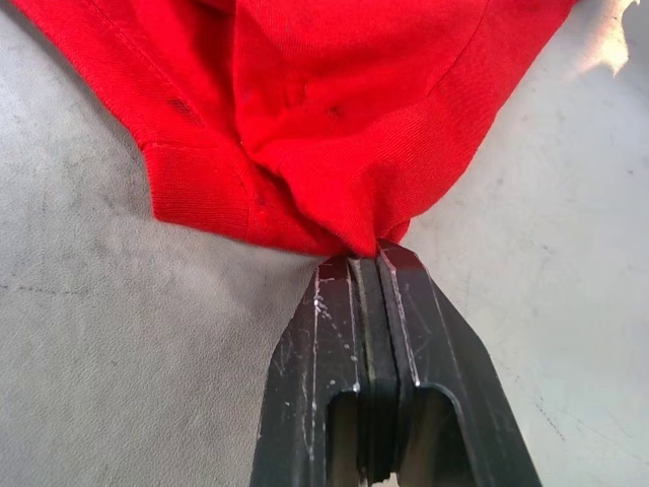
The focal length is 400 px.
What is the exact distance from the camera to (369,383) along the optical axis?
5.9 cm

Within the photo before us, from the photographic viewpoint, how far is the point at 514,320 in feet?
0.370

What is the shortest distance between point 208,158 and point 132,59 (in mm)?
30

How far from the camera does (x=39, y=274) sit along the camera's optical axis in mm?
84

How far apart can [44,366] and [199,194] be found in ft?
0.154

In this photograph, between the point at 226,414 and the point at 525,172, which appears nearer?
the point at 226,414

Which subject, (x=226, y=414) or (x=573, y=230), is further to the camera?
(x=573, y=230)

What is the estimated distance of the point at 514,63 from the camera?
0.115 metres

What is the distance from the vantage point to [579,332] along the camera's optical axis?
117 mm

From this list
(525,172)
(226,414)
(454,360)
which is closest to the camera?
(454,360)

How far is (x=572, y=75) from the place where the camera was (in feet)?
0.463

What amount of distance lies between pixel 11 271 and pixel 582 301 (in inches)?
5.91

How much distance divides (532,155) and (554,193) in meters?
0.014

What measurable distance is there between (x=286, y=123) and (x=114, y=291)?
0.055 m

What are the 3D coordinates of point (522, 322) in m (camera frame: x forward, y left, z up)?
(0.113, -0.056, -0.023)

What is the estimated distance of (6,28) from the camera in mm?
93

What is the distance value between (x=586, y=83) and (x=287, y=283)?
0.133m

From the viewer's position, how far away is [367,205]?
0.089 m

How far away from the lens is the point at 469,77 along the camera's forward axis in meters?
0.105

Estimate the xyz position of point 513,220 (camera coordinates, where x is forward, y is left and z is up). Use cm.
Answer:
(12.1, -5.7, 0.7)

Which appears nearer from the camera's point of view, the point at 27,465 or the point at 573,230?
the point at 27,465

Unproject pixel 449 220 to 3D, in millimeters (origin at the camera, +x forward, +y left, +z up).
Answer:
(112, -35, 6)

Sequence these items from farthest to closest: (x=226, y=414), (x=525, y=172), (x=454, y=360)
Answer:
(x=525, y=172), (x=226, y=414), (x=454, y=360)
